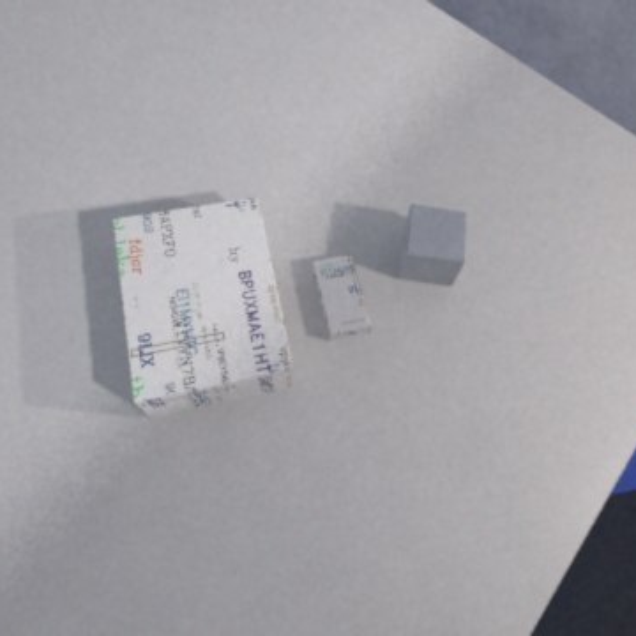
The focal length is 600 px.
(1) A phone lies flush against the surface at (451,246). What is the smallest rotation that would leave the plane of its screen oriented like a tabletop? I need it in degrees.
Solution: 0
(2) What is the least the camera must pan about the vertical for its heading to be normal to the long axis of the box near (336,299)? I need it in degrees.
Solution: 78
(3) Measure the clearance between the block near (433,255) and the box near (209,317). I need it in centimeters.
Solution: 10
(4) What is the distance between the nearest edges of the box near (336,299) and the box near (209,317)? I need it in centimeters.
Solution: 3
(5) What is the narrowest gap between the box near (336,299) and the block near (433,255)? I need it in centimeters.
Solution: 3
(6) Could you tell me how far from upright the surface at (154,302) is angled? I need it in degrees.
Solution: 90
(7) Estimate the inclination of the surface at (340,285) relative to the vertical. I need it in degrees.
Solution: 90
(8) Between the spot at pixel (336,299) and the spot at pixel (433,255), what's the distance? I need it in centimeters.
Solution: 8
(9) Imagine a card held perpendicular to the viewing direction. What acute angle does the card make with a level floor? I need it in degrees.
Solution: 22
